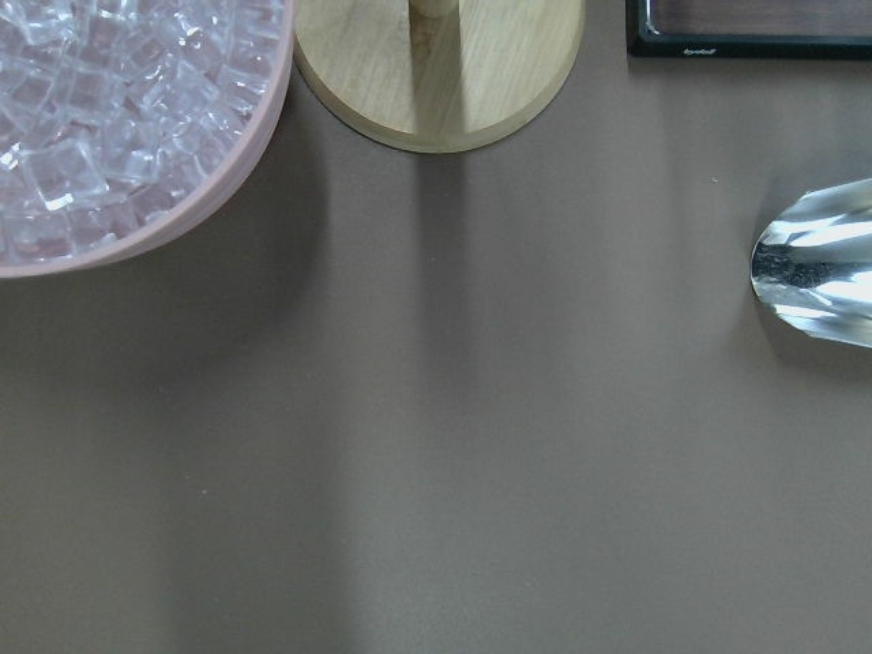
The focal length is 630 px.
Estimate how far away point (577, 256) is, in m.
0.321
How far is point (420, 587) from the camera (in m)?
0.311
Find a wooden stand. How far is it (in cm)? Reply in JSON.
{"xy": [428, 75], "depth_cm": 31.0}
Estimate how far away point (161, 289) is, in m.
0.310
